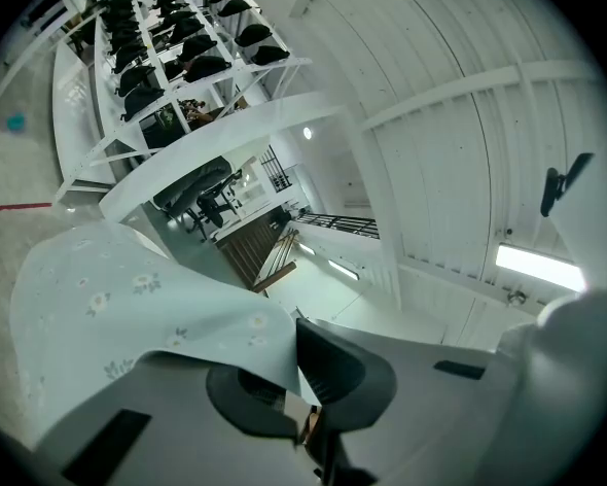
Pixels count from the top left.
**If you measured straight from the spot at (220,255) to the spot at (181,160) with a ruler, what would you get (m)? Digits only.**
2.13

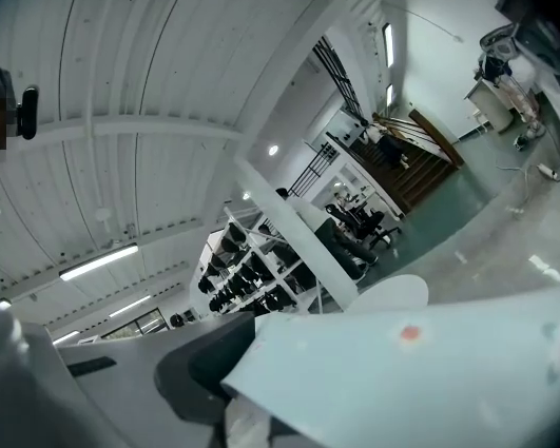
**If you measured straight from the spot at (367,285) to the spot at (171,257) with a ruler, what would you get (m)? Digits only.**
4.04

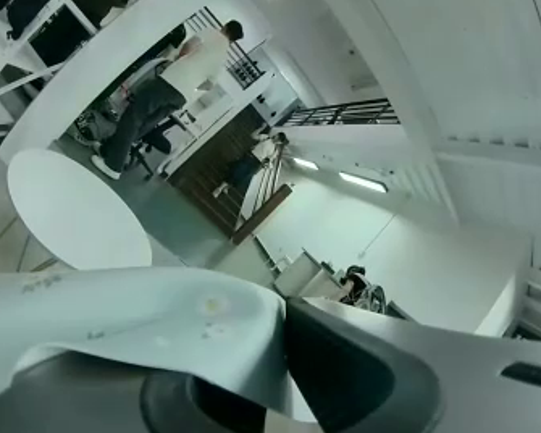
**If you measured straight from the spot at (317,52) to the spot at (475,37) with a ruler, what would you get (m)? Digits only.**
6.64

